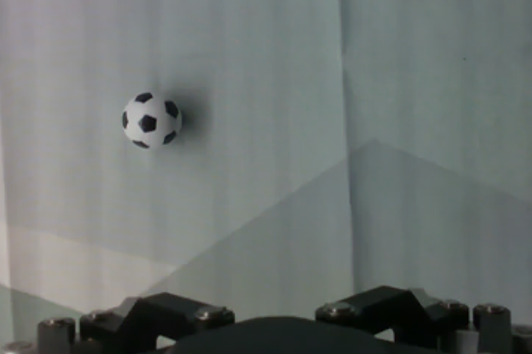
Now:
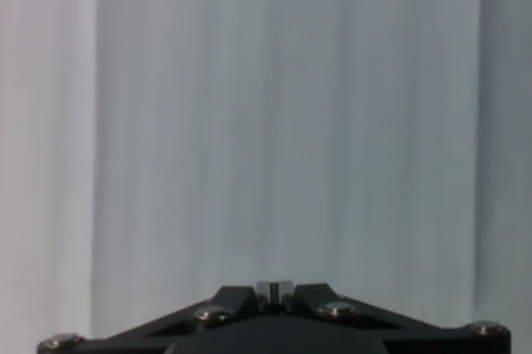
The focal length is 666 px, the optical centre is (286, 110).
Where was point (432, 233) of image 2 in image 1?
out of view
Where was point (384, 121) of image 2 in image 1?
out of view
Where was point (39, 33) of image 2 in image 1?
out of view
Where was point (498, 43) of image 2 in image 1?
out of view
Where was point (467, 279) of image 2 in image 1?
[338, 30]
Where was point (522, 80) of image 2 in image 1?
out of view
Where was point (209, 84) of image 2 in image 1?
out of view
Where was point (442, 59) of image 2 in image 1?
out of view
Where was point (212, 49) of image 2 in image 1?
out of view
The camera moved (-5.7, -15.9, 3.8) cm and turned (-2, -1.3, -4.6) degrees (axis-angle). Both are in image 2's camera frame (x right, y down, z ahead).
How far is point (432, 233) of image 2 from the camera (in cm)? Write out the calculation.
In image 1: out of view, so can't triangulate
Depth by eye: about 38.2 cm
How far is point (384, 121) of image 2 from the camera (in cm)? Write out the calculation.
In image 1: out of view, so can't triangulate
Depth by eye: about 38.2 cm
